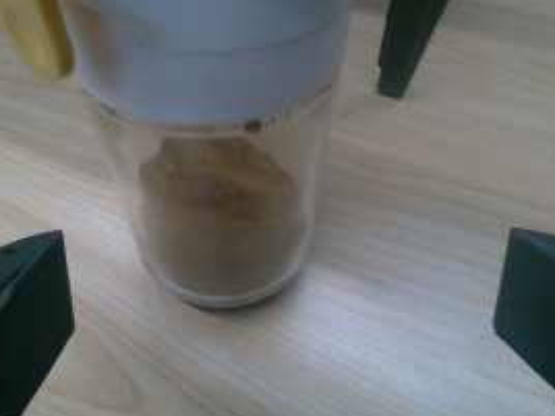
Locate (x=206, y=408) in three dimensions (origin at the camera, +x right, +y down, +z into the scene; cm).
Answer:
(-1.4, 3.8, 8.5)

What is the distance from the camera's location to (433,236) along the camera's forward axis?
0.112 meters

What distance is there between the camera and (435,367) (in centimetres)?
9.2

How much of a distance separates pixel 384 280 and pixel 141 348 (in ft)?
0.181

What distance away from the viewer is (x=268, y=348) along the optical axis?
0.093 metres

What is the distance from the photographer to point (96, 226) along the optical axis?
0.363 ft

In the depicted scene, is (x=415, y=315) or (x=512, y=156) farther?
(x=512, y=156)

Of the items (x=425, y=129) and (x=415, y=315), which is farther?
(x=425, y=129)

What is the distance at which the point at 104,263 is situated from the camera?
104mm

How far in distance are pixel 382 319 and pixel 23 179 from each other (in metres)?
0.101

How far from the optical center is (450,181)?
0.124 metres

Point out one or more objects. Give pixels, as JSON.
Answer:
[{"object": "spice jar", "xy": [220, 160]}]

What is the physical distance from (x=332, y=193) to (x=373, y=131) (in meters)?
0.029

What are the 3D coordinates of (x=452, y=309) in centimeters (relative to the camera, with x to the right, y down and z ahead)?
(3.7, 2.2, 10.0)

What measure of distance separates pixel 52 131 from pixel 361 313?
0.342ft

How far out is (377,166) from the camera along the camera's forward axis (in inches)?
4.99

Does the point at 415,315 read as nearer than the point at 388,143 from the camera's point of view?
Yes

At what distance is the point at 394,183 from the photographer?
123 mm
